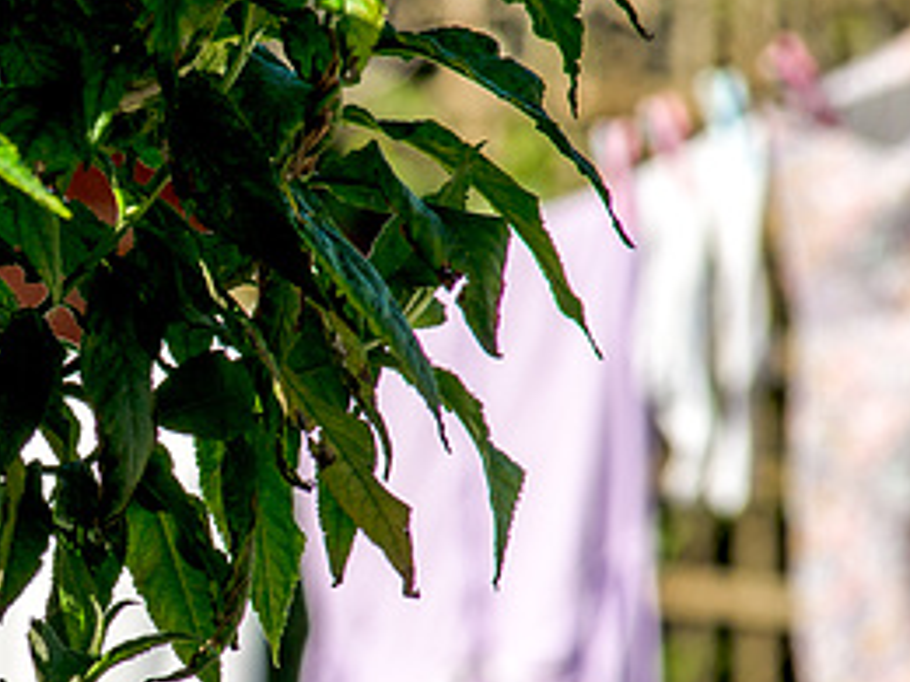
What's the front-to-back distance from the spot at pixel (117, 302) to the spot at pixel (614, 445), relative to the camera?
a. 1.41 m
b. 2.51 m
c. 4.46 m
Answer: a
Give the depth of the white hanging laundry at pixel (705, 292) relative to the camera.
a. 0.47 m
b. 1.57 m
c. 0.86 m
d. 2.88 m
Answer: d
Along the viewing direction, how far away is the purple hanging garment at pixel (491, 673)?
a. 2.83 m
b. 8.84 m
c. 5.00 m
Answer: a
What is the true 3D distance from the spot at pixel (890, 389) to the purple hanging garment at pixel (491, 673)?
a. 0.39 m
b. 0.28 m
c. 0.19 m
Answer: a
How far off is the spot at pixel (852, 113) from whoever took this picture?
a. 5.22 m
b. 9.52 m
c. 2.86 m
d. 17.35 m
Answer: c
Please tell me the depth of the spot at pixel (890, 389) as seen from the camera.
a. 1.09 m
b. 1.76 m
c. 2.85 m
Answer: c
